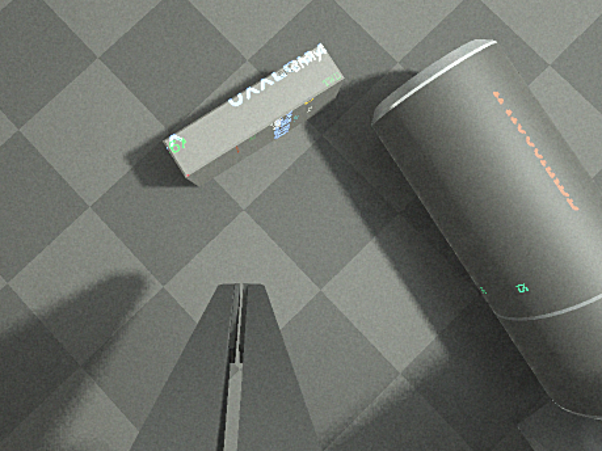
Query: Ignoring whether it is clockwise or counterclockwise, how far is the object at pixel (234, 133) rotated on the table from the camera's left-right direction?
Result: 33 deg.
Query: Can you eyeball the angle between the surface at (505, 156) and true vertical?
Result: 78 deg.
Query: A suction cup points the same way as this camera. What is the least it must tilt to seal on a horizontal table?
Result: 4 deg.
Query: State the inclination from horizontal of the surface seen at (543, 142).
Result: 19 deg.
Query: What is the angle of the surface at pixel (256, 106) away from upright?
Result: 90 deg.
